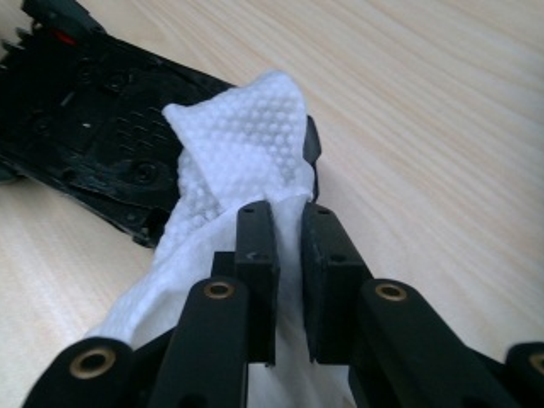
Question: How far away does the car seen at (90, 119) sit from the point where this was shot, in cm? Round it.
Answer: 13 cm.

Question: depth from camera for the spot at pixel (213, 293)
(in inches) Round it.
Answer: 3 in.

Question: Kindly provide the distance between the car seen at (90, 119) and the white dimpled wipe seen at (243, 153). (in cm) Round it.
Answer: 6 cm.

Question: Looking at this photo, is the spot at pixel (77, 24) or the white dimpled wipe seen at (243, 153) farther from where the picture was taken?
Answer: The spot at pixel (77, 24).

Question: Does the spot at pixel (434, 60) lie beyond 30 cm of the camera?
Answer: No.

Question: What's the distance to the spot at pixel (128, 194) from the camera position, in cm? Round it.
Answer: 12 cm.

